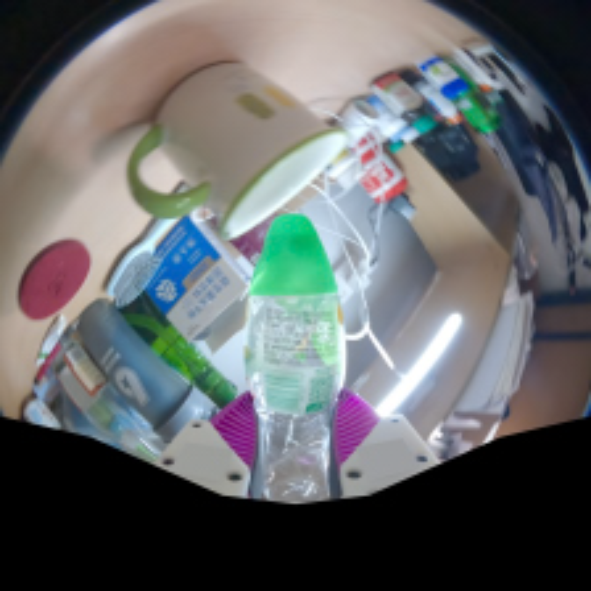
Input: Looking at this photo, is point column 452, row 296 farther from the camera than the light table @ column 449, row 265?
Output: No.
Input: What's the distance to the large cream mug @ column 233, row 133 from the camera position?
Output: 8.2 cm.
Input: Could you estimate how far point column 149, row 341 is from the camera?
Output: 31.3 cm.
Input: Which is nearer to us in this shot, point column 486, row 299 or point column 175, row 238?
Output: Point column 175, row 238.
